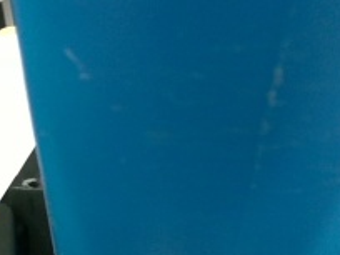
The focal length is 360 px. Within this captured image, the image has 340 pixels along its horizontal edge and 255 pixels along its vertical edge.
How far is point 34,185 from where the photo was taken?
0.084 metres

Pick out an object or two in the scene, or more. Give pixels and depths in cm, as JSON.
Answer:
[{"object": "bottle", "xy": [224, 119], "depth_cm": 4.2}]

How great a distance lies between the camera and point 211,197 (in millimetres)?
48

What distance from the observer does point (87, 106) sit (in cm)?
4.3

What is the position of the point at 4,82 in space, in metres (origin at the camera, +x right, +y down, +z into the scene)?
(-0.188, -0.051, 0.392)

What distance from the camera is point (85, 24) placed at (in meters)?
0.038

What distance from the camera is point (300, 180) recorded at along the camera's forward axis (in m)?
0.048

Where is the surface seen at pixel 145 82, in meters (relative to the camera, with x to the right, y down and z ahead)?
(-0.003, -0.005, 0.040)

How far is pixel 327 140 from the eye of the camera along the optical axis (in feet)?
0.150

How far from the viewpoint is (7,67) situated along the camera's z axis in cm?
42.2

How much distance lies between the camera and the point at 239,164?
45 millimetres

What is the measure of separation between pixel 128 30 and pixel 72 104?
0.012m

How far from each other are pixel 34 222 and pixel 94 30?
5.6 cm
